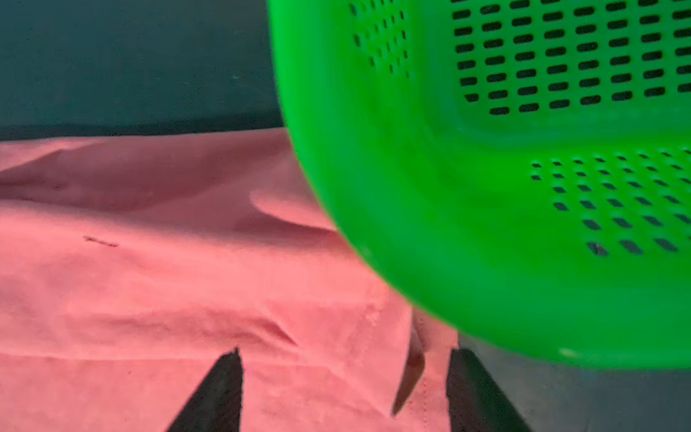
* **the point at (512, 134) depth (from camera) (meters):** 0.157
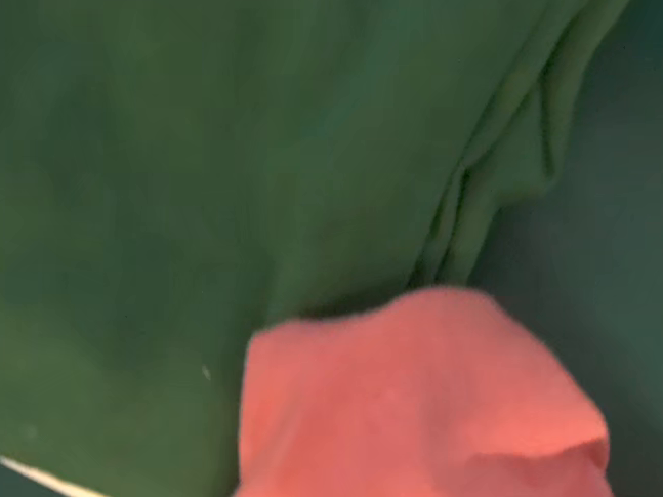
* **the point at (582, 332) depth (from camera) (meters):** 0.194
